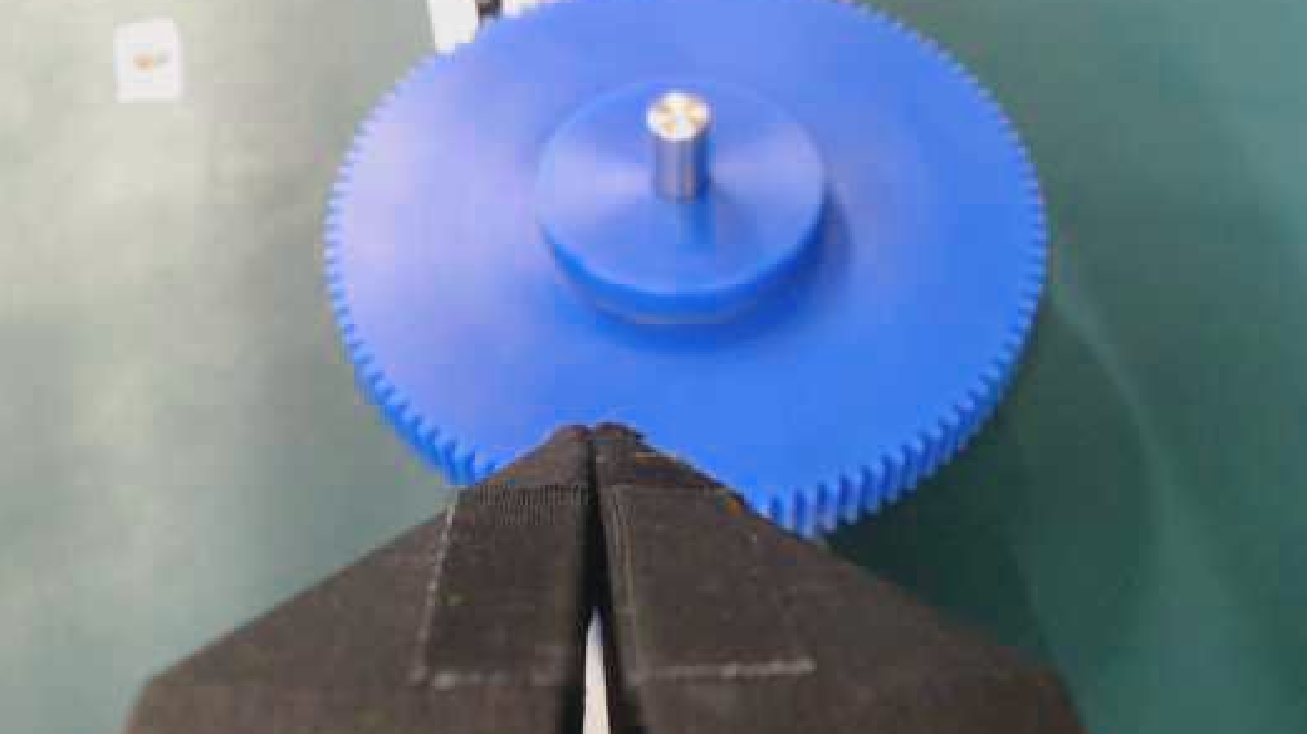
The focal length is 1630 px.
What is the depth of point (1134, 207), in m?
0.39
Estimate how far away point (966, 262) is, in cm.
31.4
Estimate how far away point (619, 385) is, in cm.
30.5
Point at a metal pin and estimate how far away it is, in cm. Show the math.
Position in the image: (677, 144)
Edge pixels: (679, 94), (679, 202)
Apparent size = 202 − 94 = 108 px
Real size ≈ 2.0 cm
Distance from the camera = focal length × real size ÷ apparent size = 1630 × 2.0 ÷ 108 = 30.2 cm
